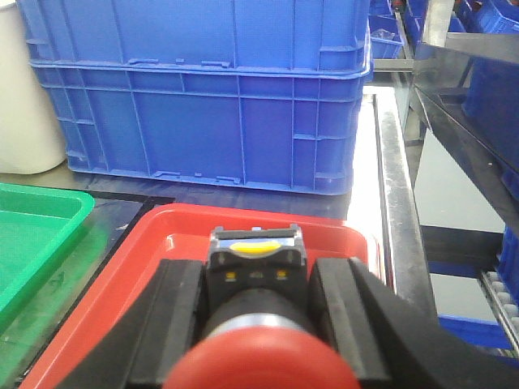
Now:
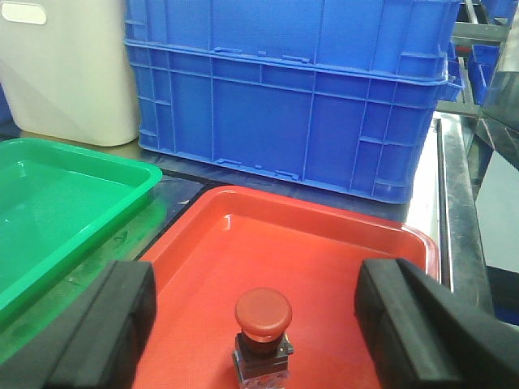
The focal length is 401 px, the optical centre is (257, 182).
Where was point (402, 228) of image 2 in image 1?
[344, 224]
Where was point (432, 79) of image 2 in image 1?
[353, 71]
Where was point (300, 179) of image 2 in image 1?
[242, 182]
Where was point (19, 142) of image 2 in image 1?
out of view
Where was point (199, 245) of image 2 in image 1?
[142, 276]
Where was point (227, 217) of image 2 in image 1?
[169, 238]
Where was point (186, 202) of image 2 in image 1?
[126, 226]
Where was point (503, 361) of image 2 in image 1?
on the gripper
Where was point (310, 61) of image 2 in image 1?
[231, 65]
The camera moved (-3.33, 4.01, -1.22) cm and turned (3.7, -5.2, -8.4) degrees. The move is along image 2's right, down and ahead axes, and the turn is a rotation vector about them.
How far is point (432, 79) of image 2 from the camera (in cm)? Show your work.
Same point in image 1: (353, 71)
Lens distortion: small
Corrected for the turn = (353, 71) rotated by (-3.7, 5.2, 8.4) degrees = (404, 114)
Disparity in y = 114 - 79 = 35 px
Pixels from centre = 114 - 182 = -68 px
Depth = (focal length × move down - pixels from centre × move ahead) / disparity = (401 × 4.01 - (-68) × (-1.22)) / 35 = (1608.01 - 82.96) / 35 = 1525.05 / 35 = 43.6 cm
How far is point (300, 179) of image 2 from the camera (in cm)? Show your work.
Same point in image 1: (242, 182)
Lens distortion: small
Corrected for the turn = (242, 182) rotated by (-3.7, 5.2, 8.4) degrees = (277, 208)
Disparity in y = 208 - 179 = 29 px
Pixels from centre = 208 - 182 = 26 px
Depth = (focal length × move down - pixels from centre × move ahead) / disparity = (401 × 4.01 - 26 × (-1.22)) / 29 = (1608.01 - (-31.72)) / 29 = 1639.73 / 29 = 56.5 cm
